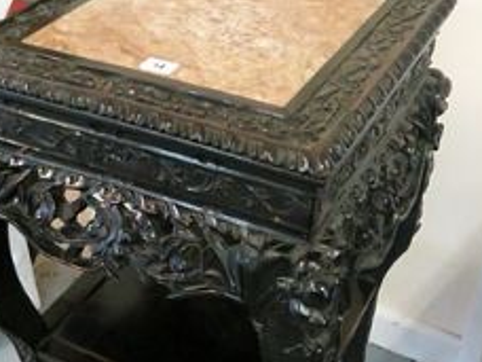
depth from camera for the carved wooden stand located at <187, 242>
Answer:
94.3 cm
